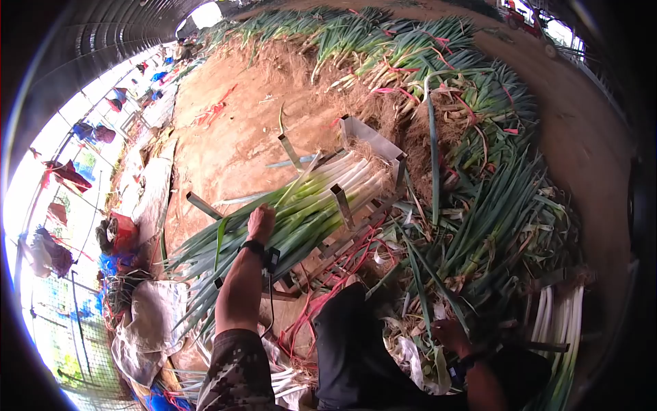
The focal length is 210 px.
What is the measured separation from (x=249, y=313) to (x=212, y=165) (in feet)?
4.38

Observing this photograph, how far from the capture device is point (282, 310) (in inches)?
31.78

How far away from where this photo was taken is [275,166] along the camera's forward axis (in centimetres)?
116.8

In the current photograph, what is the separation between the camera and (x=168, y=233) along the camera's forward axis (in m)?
1.18

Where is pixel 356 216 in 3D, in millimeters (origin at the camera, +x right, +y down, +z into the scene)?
(126, 47, 843)

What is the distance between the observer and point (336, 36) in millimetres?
1255

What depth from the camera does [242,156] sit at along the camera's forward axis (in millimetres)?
1307

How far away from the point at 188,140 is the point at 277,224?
170.0 cm

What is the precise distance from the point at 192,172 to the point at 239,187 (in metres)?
0.58

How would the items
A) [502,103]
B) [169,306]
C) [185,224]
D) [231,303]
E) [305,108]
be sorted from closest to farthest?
[231,303] → [502,103] → [169,306] → [185,224] → [305,108]

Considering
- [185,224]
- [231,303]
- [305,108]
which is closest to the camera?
[231,303]

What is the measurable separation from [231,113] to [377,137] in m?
1.45

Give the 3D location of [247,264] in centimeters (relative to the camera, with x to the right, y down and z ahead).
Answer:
(-15.7, 12.2, 39.3)

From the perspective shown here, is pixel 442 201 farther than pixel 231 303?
Yes

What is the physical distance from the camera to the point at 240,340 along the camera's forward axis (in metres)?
0.23

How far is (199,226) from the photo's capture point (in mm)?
1138

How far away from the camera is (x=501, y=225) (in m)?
0.63

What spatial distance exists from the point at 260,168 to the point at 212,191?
0.37m

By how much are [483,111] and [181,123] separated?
2.82m

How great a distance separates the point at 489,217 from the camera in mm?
658

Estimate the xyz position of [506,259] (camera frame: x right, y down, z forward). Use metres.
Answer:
(0.746, 0.228, 0.598)

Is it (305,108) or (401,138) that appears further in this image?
(305,108)
